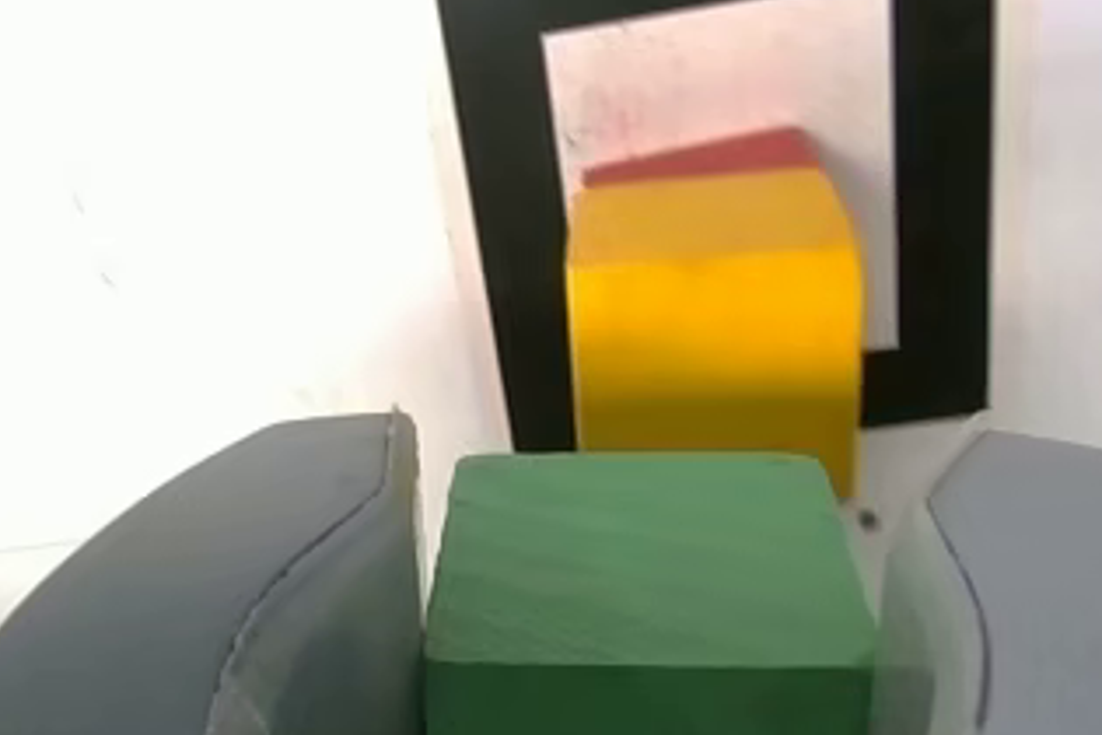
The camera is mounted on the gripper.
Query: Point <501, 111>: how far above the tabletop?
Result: 0.0 centimetres.
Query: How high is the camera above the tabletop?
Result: 26.4 centimetres.
